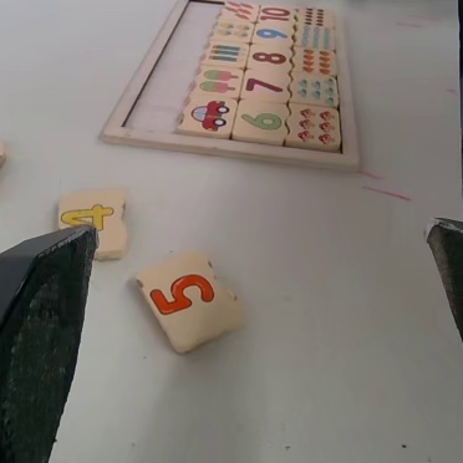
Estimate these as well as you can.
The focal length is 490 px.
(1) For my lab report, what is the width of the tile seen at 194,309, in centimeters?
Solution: Roughly 2.5cm.
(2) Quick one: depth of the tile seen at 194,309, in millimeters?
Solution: Approximately 167mm.
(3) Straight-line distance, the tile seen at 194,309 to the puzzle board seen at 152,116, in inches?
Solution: About 5.0in apart.
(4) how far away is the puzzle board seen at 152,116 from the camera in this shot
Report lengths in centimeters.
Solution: About 26.2cm.
